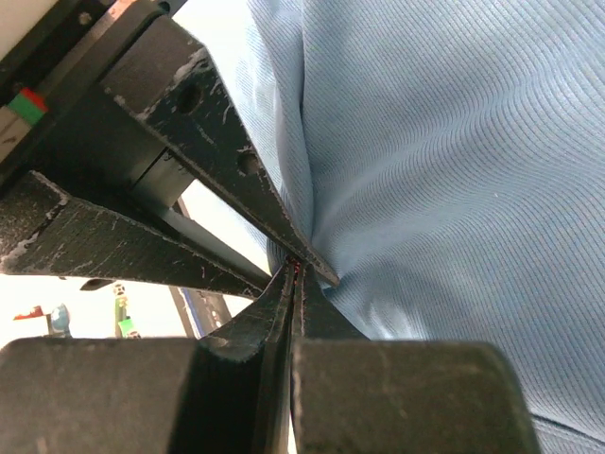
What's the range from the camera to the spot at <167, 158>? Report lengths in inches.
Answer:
5.0in.
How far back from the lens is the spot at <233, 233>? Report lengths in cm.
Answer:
30.1cm.
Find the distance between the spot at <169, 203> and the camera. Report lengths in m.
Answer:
0.155m.
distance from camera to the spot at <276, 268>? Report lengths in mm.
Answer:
165mm.
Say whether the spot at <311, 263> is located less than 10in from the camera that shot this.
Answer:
Yep.
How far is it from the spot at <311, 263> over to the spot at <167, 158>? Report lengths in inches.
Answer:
2.7in.
